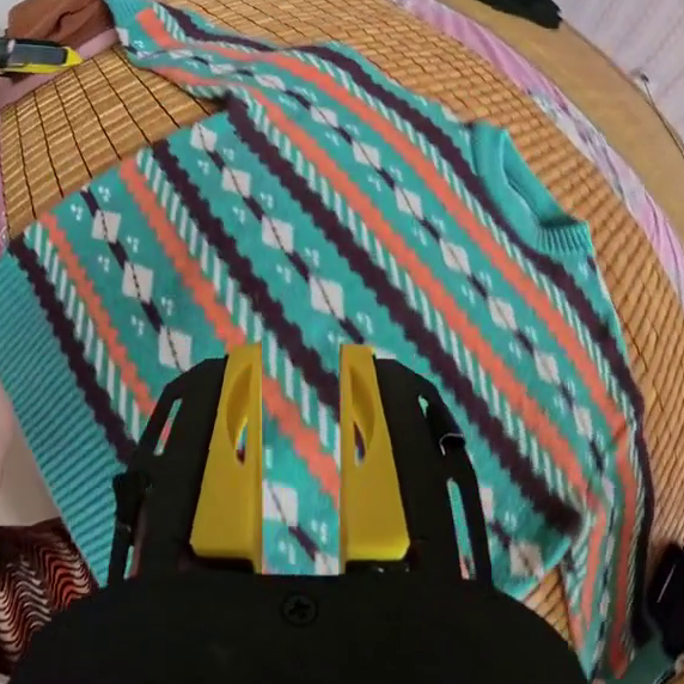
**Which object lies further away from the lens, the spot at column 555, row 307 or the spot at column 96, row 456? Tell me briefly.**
Farther: the spot at column 555, row 307

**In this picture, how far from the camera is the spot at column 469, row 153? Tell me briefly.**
About 402 mm from the camera.

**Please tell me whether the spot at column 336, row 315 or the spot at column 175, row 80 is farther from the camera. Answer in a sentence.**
The spot at column 175, row 80 lies farther out.

